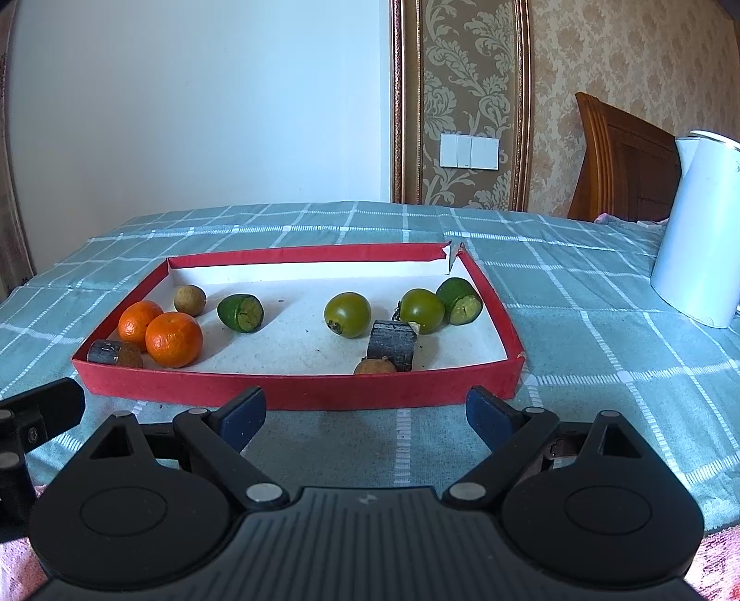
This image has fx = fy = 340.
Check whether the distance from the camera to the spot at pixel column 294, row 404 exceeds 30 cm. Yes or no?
No

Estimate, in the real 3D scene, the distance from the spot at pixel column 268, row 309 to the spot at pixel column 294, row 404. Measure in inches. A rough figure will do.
5

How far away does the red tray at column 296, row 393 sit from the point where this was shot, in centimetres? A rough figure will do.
19

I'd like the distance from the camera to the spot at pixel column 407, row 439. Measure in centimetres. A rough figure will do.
18

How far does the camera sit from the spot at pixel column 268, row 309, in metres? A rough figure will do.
0.30

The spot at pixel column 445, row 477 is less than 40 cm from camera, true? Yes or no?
Yes

